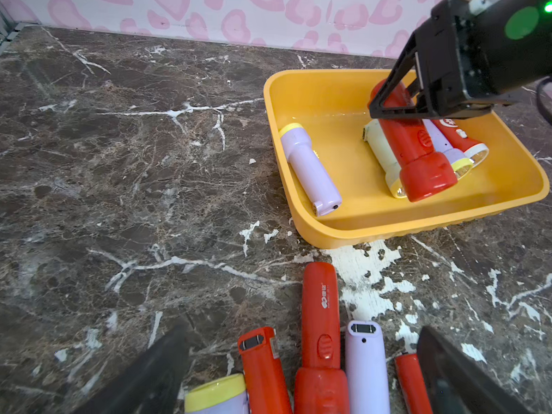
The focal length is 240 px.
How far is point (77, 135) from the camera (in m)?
0.312
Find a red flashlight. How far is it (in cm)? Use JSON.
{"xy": [427, 174], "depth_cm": 21.7}
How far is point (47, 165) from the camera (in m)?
0.285
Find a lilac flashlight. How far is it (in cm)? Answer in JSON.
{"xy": [319, 187], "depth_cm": 29.3}
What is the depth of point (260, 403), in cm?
18.1
